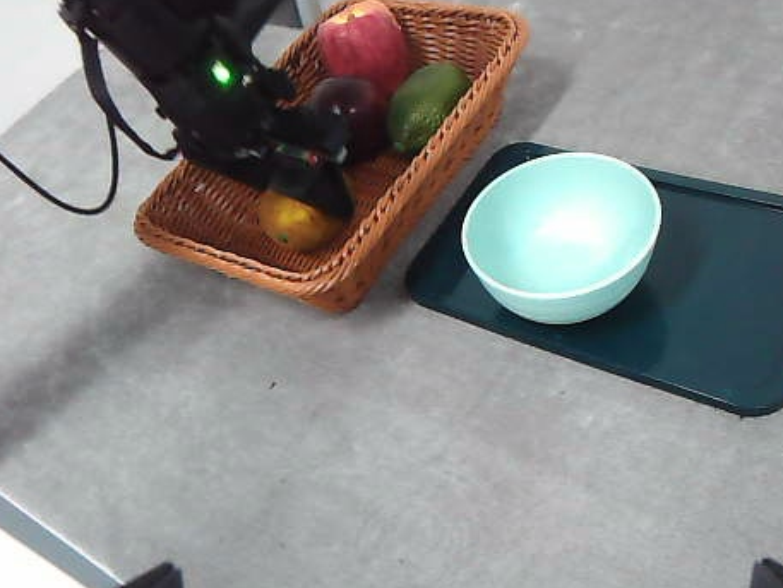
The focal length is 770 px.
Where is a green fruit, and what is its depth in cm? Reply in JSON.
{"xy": [430, 93], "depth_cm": 56.2}
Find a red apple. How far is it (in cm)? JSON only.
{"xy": [362, 42], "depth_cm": 59.1}
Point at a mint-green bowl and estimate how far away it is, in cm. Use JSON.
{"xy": [557, 239], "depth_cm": 51.4}
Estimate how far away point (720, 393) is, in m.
0.44
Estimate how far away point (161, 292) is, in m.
0.60
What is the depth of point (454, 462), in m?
0.46
